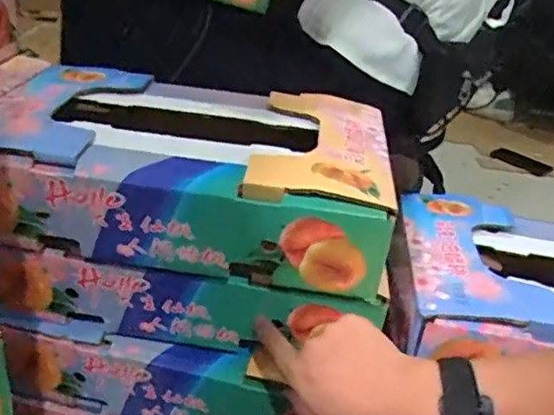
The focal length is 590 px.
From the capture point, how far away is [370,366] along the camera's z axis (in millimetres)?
442

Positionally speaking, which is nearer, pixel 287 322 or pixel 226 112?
pixel 287 322

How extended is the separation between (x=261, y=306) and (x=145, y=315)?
0.117 metres

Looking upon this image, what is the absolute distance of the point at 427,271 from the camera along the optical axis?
0.599 m

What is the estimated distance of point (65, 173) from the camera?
0.486 meters

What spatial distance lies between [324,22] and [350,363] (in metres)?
0.484

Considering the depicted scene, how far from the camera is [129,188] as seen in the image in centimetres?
48.7

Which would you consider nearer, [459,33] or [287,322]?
[287,322]

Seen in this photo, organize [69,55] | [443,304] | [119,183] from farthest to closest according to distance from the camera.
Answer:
[69,55] → [443,304] → [119,183]

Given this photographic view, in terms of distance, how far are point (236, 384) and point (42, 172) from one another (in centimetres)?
26.9

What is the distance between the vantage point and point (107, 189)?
49.0cm

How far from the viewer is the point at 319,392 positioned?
1.501ft

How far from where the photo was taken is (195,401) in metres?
0.591

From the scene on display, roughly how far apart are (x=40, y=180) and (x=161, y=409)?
27.0cm

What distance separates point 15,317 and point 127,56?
1.674ft

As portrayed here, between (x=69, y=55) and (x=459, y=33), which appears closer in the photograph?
(x=459, y=33)

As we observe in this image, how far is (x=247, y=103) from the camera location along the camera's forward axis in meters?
0.676

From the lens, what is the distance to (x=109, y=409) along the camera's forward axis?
618 millimetres

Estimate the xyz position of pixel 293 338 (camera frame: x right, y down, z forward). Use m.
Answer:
(0.015, 0.126, 0.567)

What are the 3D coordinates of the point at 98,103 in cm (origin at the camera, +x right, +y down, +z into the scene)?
(-19.2, -11.2, 63.0)

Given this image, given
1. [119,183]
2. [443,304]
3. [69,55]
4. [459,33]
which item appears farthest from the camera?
[69,55]

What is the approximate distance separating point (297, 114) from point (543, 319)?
318 millimetres

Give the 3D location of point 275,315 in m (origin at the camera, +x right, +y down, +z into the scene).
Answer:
(-0.001, 0.102, 0.558)
